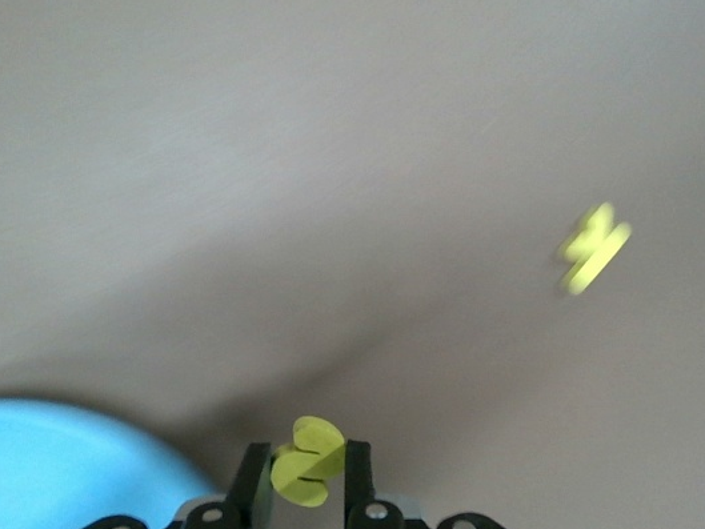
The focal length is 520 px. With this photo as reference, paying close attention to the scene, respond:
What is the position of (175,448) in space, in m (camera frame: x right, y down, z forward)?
(-0.076, 0.079, 0.217)

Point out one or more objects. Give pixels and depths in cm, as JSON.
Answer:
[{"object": "blue plate", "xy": [28, 487], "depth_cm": 19.9}]

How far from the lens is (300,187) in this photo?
22.2cm

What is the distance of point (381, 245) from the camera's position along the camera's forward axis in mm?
231

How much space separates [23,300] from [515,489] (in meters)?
0.238

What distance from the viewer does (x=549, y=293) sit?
249mm

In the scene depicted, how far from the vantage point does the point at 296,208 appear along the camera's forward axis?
8.73 inches

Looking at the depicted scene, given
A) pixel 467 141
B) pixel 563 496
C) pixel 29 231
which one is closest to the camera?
pixel 29 231

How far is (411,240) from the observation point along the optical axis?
0.233 metres

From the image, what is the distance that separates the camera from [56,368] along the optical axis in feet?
0.673

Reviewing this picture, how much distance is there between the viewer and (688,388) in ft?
0.879

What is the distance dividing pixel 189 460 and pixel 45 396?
64 millimetres

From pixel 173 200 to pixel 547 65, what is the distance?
178mm

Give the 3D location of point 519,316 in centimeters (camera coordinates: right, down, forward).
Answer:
(7.9, 2.5, 24.6)

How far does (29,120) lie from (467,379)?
0.216m

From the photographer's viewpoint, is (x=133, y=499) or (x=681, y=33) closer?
(x=133, y=499)

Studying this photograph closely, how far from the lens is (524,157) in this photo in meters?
0.242

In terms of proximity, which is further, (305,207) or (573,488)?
(573,488)
